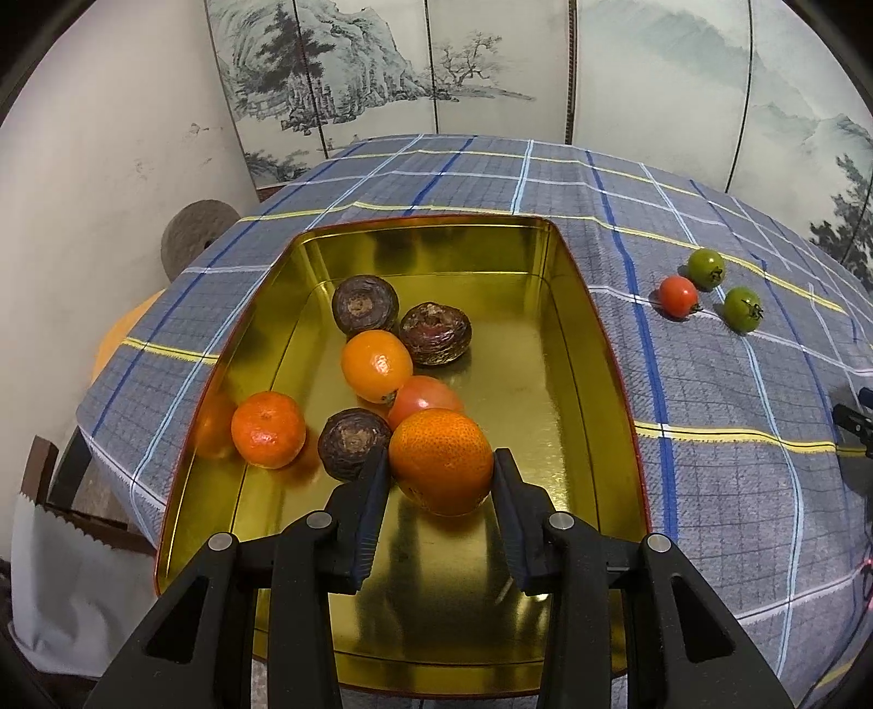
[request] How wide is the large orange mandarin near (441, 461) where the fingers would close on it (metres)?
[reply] 0.038
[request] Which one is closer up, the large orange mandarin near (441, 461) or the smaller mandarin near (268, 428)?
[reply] large orange mandarin
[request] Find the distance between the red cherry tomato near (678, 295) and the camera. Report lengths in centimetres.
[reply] 18.5
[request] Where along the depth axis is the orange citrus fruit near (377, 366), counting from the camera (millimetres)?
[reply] 155
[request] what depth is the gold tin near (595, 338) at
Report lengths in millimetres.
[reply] 137
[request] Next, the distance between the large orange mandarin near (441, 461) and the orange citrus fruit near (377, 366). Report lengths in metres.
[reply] 0.066
